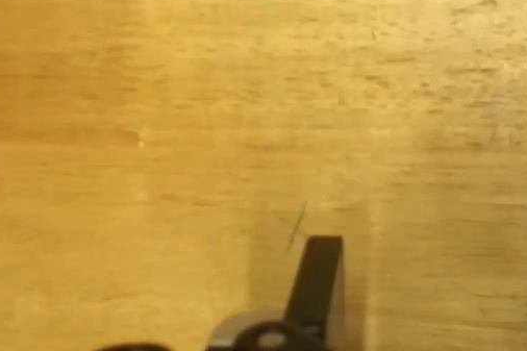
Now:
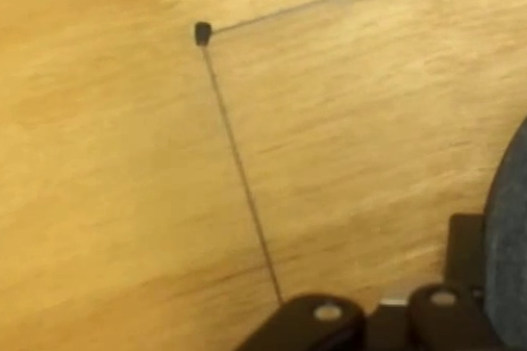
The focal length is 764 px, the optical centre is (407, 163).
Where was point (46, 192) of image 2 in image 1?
out of view
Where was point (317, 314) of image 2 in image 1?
on the gripper
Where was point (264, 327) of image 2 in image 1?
on the gripper
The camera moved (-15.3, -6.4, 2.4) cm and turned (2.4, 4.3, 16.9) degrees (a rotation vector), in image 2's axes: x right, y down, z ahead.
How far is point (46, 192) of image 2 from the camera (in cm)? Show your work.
In image 1: out of view, so can't triangulate
Depth by eye: about 20.2 cm
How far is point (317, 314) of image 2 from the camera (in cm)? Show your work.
In image 1: it moves with the camera, so can't triangulate
Depth by eye: about 11.8 cm
